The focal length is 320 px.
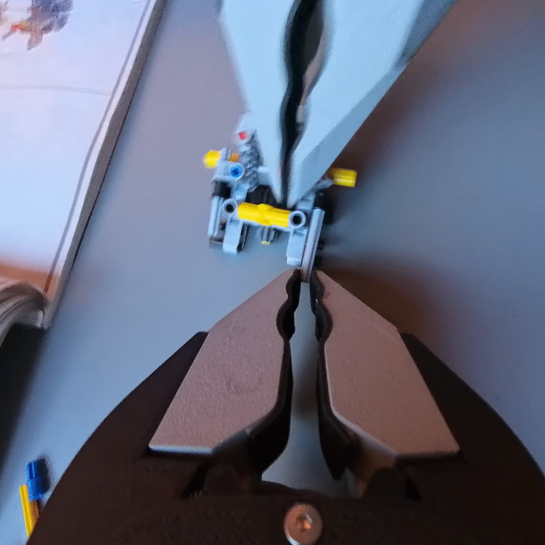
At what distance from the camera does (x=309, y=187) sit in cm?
13.5

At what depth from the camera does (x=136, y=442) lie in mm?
66

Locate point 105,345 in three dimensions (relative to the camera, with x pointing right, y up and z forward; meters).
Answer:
(-0.081, -0.038, 0.164)

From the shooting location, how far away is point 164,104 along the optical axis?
20.8 centimetres

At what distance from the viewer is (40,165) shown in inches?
7.99

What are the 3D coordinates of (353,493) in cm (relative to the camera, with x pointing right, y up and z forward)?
(3.3, -9.1, 11.8)

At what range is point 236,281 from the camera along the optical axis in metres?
0.162

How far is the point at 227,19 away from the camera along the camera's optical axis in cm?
10.8

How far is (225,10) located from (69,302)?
0.148 m

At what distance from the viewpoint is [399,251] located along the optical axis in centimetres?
14.9

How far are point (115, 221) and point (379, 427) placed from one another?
0.569 ft

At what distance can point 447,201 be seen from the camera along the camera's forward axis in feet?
0.500

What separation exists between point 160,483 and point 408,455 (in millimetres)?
48

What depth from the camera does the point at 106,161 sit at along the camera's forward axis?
200mm

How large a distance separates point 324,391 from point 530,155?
0.539 ft

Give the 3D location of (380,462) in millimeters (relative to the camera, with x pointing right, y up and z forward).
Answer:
(22, -39, 59)
